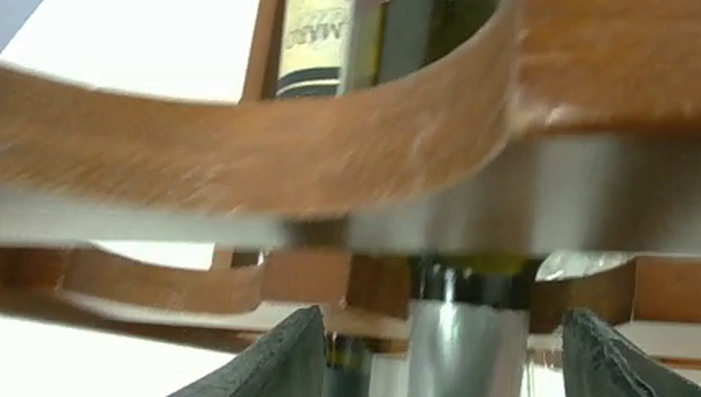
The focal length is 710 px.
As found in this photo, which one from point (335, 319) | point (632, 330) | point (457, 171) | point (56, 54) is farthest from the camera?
point (56, 54)

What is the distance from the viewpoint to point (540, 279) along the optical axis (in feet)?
0.550

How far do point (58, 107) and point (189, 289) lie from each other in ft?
0.458

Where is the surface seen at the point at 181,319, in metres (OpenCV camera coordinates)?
(-0.052, 0.039, 0.232)

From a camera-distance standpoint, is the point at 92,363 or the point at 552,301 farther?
the point at 92,363

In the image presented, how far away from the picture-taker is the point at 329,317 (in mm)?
188

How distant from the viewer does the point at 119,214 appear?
0.306 feet

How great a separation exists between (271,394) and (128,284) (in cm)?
13.4

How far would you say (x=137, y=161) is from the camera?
0.090 metres

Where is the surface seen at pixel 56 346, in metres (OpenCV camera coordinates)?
(-0.163, 0.085, 0.420)

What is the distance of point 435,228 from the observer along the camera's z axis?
81 mm

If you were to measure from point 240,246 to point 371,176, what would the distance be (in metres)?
0.032

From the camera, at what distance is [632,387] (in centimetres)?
9.1

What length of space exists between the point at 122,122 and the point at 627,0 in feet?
0.205

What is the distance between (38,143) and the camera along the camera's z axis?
8.9cm

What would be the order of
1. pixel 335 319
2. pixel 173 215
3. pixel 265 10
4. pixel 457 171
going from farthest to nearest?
pixel 265 10 → pixel 335 319 → pixel 173 215 → pixel 457 171

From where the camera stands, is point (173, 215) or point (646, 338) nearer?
point (173, 215)

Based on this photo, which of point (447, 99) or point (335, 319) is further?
point (335, 319)

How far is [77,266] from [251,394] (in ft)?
0.484

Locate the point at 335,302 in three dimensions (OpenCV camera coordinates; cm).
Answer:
(-0.3, 2.6, 17.6)

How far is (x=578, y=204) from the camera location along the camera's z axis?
0.067 m

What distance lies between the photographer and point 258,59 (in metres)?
0.367
